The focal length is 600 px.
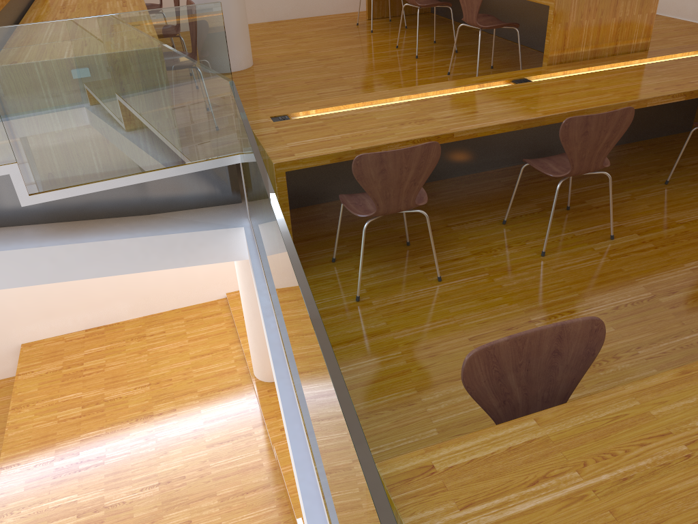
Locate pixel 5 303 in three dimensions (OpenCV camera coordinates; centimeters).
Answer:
(-404, 49, 711)

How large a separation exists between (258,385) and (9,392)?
3.28 metres

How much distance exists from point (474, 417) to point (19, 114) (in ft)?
7.91

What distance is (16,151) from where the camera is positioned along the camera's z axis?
9.40 feet

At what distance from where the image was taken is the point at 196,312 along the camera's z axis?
7815 millimetres

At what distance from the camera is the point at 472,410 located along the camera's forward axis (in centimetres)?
214

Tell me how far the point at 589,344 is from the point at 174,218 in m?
2.63

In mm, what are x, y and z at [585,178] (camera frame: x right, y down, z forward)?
(1455, -513, 3712)

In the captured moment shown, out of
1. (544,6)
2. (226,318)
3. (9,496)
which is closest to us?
(544,6)

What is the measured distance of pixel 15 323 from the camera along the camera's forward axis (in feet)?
23.9

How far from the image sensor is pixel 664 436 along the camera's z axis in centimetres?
125

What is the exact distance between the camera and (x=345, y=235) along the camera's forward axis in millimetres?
3249

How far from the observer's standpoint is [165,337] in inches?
292

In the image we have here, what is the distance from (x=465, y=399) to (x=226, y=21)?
3.63m

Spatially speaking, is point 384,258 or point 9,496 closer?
point 384,258

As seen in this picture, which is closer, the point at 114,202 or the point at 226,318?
the point at 114,202

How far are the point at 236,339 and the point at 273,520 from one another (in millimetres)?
2571

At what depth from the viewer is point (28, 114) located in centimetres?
281

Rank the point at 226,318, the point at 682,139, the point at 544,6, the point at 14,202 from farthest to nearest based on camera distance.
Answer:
the point at 226,318 > the point at 544,6 > the point at 682,139 > the point at 14,202

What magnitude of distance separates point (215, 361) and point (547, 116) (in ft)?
16.8

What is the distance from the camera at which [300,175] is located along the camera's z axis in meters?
3.46

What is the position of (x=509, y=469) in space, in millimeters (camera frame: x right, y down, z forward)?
(319, 411, 1200)
